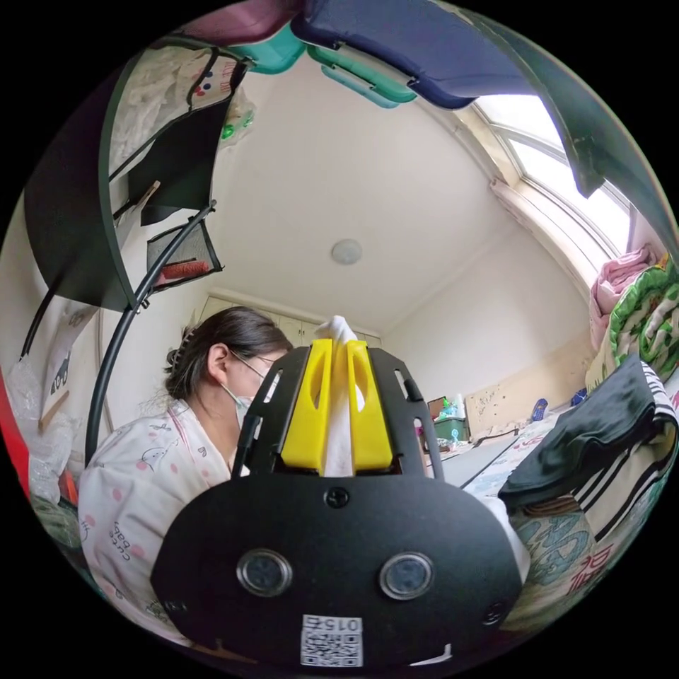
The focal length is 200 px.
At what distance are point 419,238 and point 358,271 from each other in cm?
124.5

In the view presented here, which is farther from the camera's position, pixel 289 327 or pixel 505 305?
pixel 289 327

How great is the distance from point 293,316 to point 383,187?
3.048 metres

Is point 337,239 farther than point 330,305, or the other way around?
point 330,305

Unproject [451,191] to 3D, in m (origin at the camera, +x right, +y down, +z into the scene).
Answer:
(1.754, -2.378, 2.243)

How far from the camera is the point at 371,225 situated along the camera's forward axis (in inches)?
108.97

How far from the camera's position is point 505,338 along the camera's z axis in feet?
8.630

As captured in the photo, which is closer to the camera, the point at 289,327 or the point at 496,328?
the point at 496,328

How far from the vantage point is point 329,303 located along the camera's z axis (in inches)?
166.21

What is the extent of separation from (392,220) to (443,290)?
203.8 cm

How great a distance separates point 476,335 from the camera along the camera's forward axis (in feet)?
10.253

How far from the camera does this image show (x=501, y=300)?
9.027ft

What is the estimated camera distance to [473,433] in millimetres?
2625

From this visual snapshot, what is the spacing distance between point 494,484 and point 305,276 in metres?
3.735

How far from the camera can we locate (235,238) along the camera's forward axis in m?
2.742

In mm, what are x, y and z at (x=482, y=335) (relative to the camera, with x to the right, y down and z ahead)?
(2568, -199, 3019)

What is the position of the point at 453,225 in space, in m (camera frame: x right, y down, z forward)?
(1.982, -2.063, 2.754)

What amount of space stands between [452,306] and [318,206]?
10.199ft

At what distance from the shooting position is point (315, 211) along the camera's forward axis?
2528 mm

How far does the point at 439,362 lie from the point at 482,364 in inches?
36.06

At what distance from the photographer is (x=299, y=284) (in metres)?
3.714
